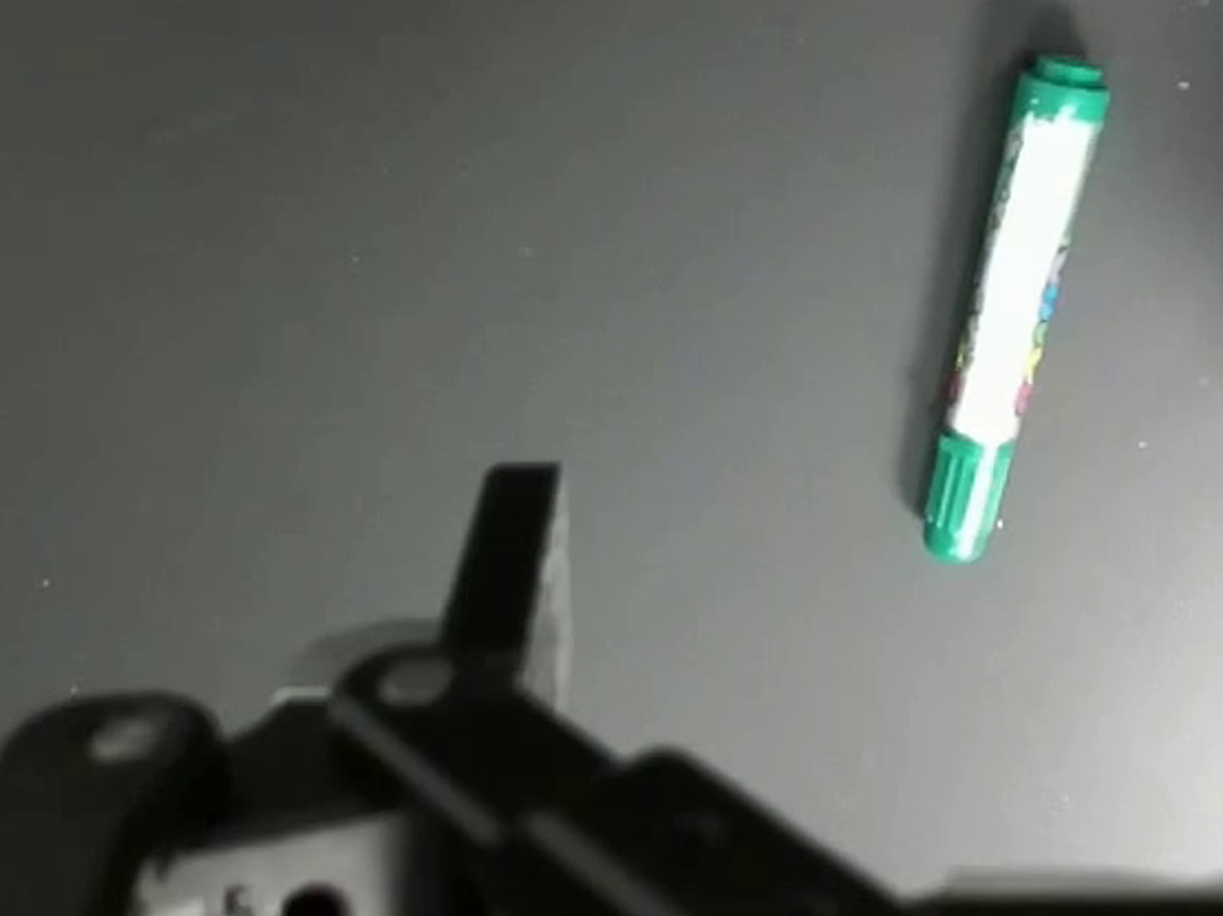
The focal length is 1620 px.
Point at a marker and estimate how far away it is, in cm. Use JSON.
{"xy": [1018, 281], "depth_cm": 35.3}
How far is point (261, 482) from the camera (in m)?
0.405
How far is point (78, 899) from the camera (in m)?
0.092
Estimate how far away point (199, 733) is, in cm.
10.9
